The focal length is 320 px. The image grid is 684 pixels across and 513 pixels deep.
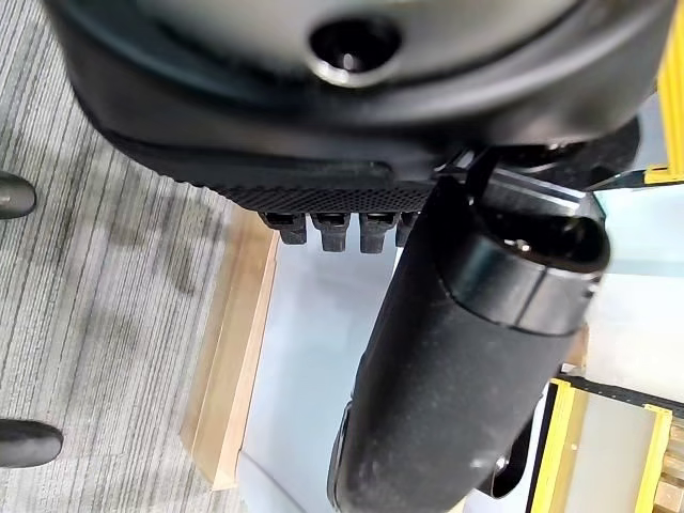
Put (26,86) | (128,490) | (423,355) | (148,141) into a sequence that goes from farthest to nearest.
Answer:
(128,490) → (26,86) → (423,355) → (148,141)

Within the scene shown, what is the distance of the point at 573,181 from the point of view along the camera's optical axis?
6.6 centimetres

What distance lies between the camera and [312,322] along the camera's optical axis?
450 mm

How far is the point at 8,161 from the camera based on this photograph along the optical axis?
0.442m

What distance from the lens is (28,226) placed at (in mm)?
466

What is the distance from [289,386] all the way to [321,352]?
0.092 meters

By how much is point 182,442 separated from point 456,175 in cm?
77.8

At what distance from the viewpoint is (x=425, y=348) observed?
81mm

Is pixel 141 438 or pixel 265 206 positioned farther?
pixel 141 438

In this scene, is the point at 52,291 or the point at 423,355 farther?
the point at 52,291

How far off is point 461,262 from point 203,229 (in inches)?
24.92

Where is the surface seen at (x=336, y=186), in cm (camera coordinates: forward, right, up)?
(7.5, -0.6, 1.9)

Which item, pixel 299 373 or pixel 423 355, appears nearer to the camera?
pixel 423 355

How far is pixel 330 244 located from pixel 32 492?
716mm

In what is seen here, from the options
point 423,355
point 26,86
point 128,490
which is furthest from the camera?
point 128,490

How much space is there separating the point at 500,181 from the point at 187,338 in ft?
2.231

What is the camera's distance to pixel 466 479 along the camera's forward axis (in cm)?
9.2

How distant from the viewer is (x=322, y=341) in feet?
1.390

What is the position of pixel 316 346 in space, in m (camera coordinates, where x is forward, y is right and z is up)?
(0.431, -0.058, -0.104)

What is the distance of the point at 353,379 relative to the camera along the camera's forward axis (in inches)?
14.52

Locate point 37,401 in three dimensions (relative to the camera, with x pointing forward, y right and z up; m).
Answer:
(0.496, -0.505, -0.207)

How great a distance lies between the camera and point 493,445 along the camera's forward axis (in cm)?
8.8

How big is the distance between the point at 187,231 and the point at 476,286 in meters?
0.633
